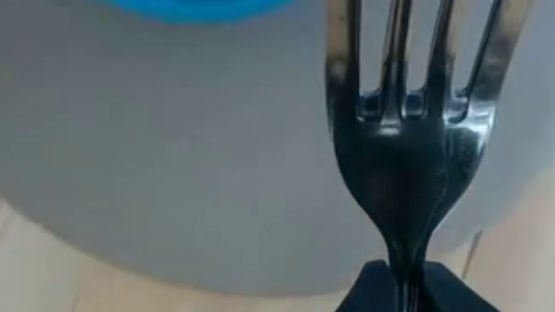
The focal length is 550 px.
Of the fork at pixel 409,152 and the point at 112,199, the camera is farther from the point at 112,199.
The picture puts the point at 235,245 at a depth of 270 mm.
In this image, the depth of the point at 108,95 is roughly 277 mm.
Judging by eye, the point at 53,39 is 279 mm from the camera.
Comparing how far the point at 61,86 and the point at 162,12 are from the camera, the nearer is the point at 162,12.
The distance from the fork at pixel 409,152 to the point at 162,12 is 149 mm.
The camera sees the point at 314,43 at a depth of 287 mm.
